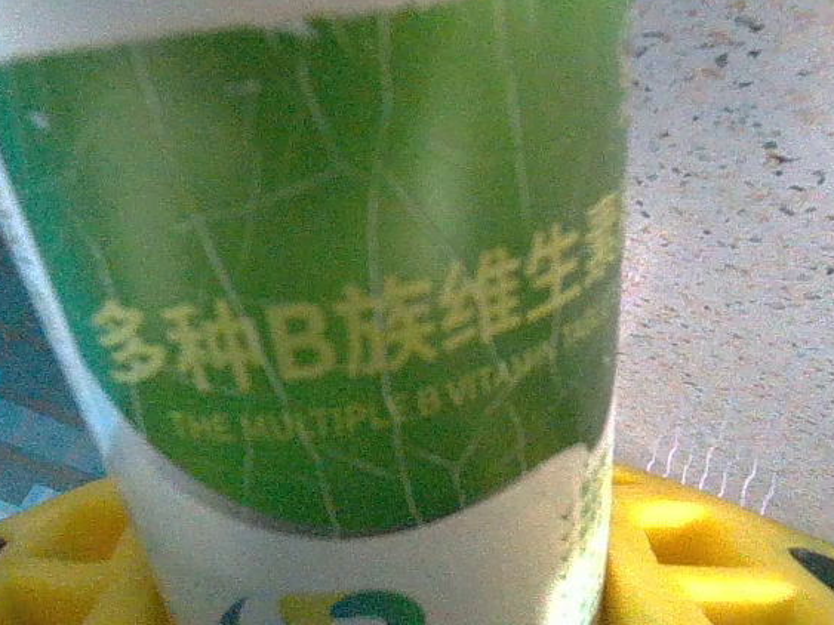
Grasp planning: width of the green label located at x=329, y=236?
It measures about 4.5 cm.
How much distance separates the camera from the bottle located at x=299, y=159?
The depth is 3.7 cm.
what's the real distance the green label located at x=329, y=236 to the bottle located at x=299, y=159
0.5 cm or so.
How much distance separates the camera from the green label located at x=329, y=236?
Close to 3.8 cm.
